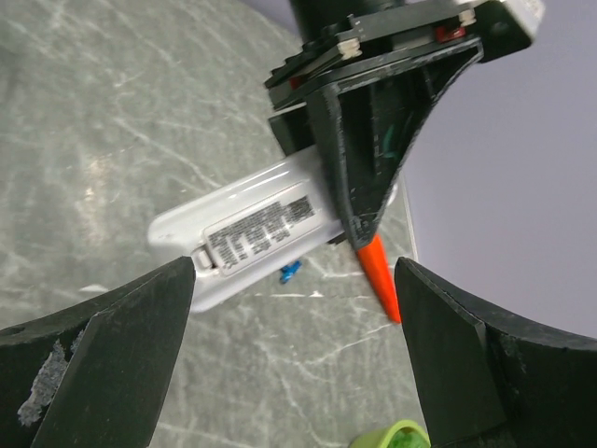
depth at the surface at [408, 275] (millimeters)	129
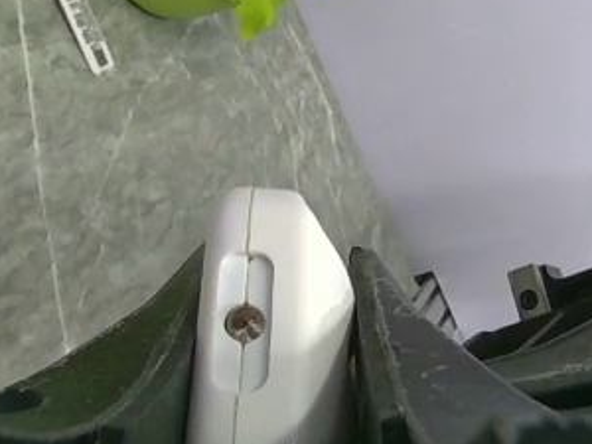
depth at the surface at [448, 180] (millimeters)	826
